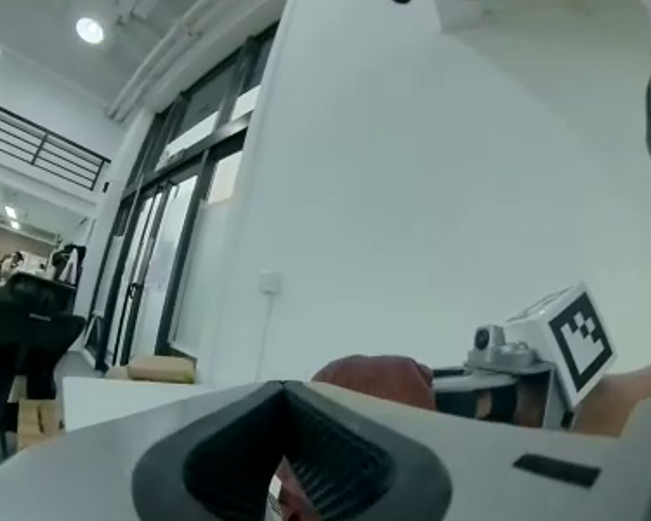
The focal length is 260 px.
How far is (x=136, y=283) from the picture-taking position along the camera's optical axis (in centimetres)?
212.6

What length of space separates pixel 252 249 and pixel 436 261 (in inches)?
29.33

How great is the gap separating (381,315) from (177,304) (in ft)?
5.470

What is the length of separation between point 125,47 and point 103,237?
3.028 m

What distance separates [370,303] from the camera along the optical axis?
0.780 metres

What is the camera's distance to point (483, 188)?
698mm

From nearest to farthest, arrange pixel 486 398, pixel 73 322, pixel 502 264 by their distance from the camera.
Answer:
pixel 486 398, pixel 502 264, pixel 73 322

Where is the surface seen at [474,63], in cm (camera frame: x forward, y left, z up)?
(79.8, -58.4, 71.7)

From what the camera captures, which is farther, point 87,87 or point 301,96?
point 87,87

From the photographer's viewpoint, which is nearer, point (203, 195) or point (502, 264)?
point (502, 264)

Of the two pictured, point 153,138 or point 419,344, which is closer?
point 419,344

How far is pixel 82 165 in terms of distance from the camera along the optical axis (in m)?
2.974

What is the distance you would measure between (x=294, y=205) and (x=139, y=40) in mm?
4316

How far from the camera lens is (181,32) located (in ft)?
8.270

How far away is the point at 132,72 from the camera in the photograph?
304.0cm

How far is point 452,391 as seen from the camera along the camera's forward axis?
0.504ft

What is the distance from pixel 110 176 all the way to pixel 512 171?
4640 millimetres

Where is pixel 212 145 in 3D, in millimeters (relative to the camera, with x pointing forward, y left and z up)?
(2076, 981, 1049)

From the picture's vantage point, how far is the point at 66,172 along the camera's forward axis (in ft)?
9.070

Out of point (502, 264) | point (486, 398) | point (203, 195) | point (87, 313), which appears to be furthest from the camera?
point (87, 313)

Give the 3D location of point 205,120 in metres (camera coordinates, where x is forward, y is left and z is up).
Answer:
(2.566, 1.320, 1.624)

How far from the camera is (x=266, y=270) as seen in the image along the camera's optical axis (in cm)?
104.2

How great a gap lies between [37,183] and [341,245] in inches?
179.71
